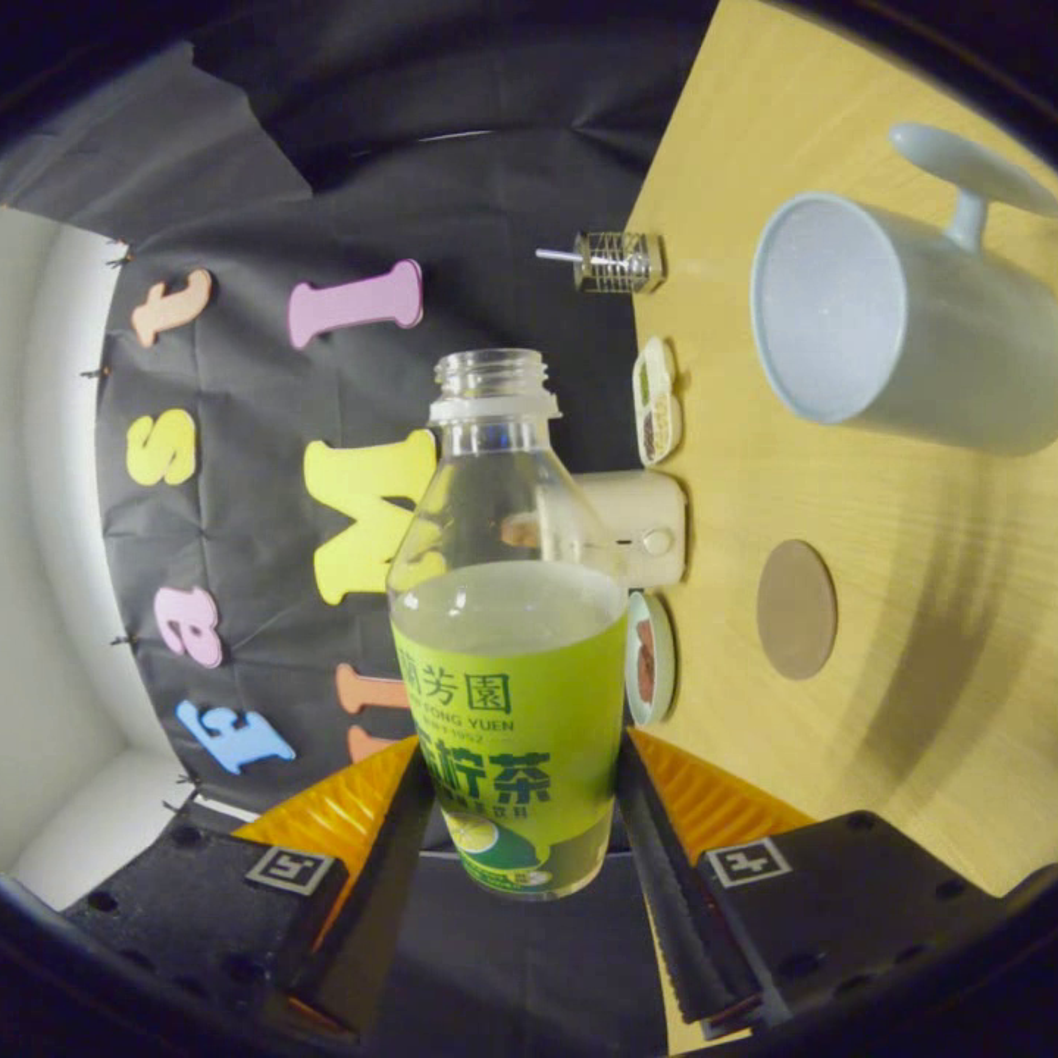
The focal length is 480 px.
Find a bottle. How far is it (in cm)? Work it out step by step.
Pixel: (509, 560)
Edges: (394, 635), (621, 615)
Apparent size = sqrt((621 - 394)^2 + (635 - 615)^2) = 228 px
Real size: about 4.8 cm
Depth = focal length * real size / apparent size = 480 * 4.8 / 228 = 10.1 cm
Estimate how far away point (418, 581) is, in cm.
9.5
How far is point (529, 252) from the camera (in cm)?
69.2
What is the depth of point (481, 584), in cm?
9.2
